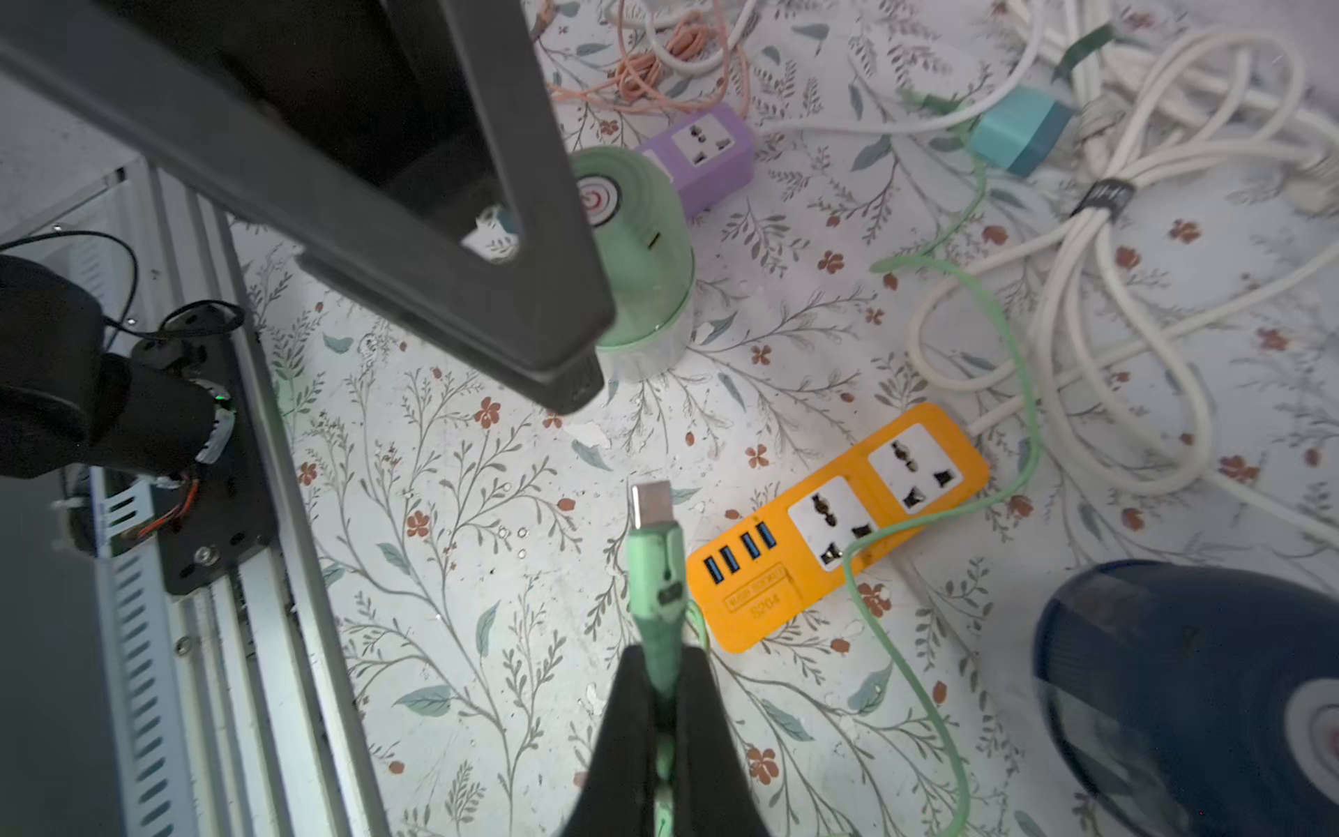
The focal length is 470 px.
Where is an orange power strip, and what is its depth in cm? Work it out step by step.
Location: (769, 568)
Endpoints: (703, 613), (965, 434)
Apparent size = sqrt((965 - 703)^2 + (613 - 434)^2) = 317 px
True size ≈ 15.9 cm
Distance from the camera = focal length * true size / apparent size = 470 * 15.9 / 317 = 23.6 cm
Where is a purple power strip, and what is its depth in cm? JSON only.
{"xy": [699, 152], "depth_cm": 32.2}
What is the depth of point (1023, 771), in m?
0.220
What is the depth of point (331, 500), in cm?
31.0
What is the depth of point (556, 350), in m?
0.066
